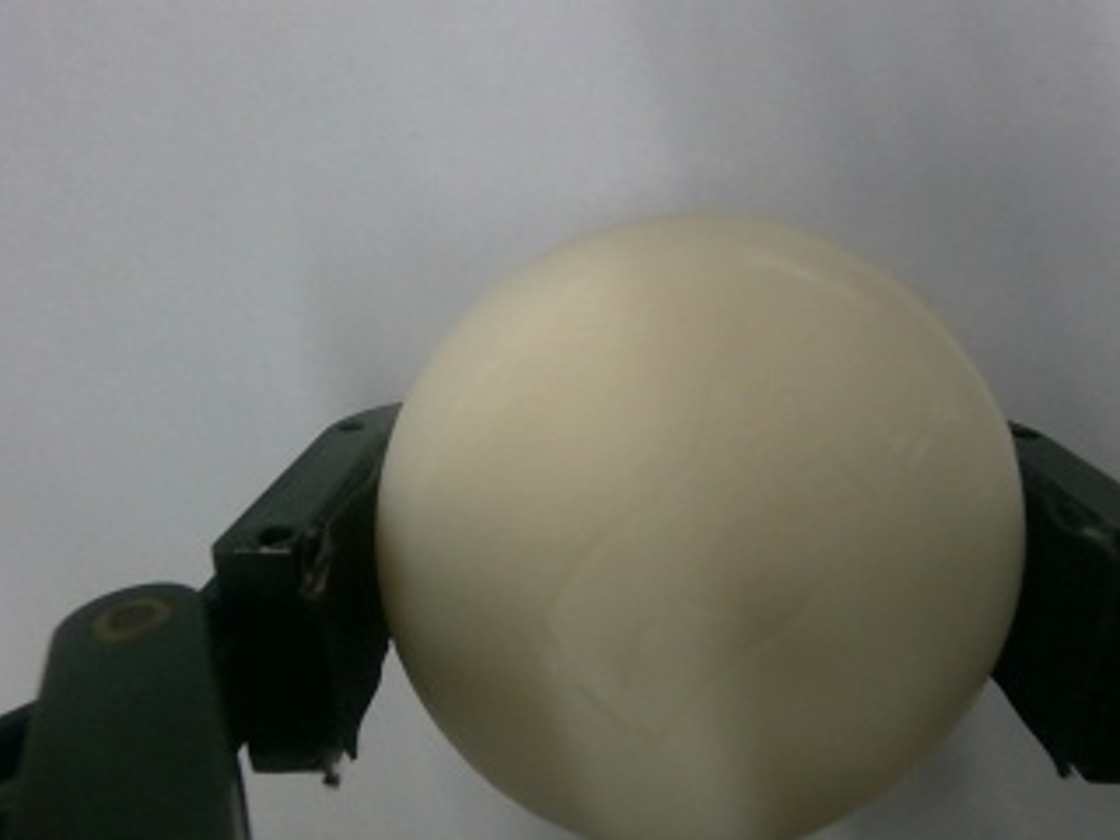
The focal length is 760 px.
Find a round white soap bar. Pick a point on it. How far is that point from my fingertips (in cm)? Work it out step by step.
Where the fingertips would meet: at (657, 463), depth ≈ 11.2 cm
Round white soap bar: at (698, 516), depth ≈ 6.1 cm
Ahead = object depth - fingertip depth = 6.1 - 11.2 = -5.1 cm
Right of the fingertips ≈ -0.1 cm
Down from the fingertips ≈ 0.1 cm
Straight-line distance = √(ahead² + right² + down²) = √((-5.1)² + (-0.1)² + 0.1²) = 5.1 cm
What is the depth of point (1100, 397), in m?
0.107
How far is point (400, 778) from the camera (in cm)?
11.5
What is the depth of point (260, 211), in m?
0.107
